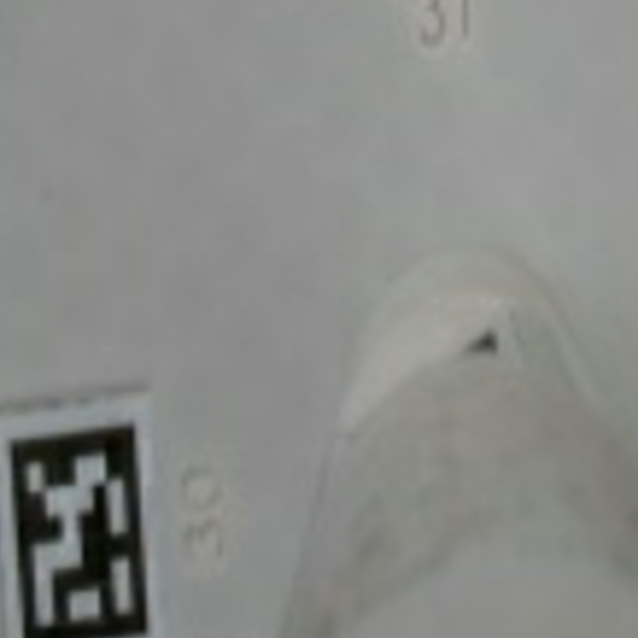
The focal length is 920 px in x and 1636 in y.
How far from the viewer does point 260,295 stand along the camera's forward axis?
0.160 meters

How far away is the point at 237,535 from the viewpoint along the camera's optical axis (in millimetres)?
164

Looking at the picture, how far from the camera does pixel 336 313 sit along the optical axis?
159 millimetres

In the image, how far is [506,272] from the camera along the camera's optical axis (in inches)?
6.02

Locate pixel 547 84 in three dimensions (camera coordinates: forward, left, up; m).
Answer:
(0.152, -0.038, 0.022)

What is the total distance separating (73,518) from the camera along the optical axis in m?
0.166

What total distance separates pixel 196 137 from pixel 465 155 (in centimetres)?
4.5

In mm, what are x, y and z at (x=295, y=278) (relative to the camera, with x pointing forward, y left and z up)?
(159, 4, 4)

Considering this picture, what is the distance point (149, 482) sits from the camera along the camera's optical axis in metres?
0.165

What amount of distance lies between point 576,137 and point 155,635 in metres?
0.088

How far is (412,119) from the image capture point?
0.154 metres

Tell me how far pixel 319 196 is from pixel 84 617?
0.058m

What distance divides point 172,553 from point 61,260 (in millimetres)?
34

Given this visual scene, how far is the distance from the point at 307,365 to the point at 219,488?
19 mm

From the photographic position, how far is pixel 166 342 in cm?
16.2

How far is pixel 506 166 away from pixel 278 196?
0.039m

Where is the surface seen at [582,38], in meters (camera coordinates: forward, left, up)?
(0.150, -0.044, 0.027)

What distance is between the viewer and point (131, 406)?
16.4 centimetres
